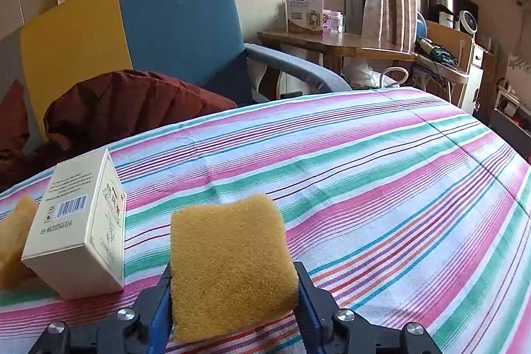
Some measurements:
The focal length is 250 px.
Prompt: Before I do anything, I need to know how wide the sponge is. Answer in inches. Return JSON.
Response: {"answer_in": 2.0}

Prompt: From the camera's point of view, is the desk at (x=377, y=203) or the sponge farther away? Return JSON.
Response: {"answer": "desk"}

